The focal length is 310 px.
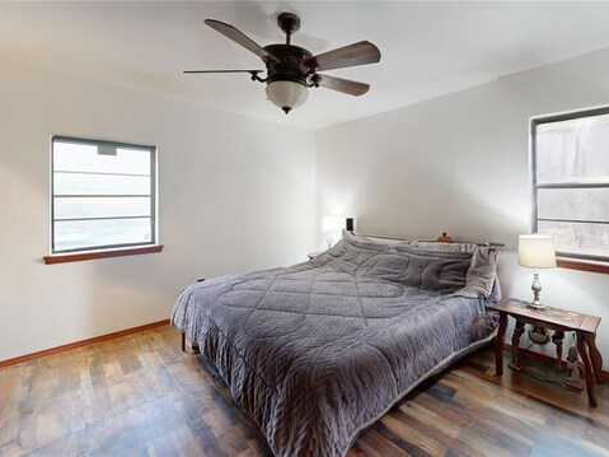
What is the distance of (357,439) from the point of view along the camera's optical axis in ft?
5.61

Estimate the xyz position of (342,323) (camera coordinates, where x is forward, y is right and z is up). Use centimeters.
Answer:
(185, 24, -58)

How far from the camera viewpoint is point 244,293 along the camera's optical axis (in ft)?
7.84

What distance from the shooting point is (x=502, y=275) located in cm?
266

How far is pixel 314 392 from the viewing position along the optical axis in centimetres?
135

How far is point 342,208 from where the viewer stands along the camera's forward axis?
14.4 feet

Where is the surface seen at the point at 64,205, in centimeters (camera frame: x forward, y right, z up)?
(311, -217, 21)

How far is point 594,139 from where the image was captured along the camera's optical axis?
7.21ft

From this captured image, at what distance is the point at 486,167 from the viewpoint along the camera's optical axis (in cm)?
276

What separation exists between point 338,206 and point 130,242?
2564mm

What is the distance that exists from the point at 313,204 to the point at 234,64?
8.43 feet

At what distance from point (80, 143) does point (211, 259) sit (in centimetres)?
169

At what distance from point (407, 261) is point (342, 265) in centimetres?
70

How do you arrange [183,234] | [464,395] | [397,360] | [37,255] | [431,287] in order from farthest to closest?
1. [183,234]
2. [37,255]
3. [431,287]
4. [464,395]
5. [397,360]

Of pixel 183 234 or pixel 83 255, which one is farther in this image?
pixel 183 234

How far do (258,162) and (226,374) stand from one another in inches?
113

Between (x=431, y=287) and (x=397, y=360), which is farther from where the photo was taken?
(x=431, y=287)

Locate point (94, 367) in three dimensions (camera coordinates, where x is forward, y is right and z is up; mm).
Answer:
(2705, -1666, -1121)

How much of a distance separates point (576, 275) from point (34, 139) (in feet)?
15.2

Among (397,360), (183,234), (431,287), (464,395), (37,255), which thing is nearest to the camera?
(397,360)

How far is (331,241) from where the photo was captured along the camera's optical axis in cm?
433

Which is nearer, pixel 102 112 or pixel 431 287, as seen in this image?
pixel 431 287

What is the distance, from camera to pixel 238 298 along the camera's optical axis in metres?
2.30
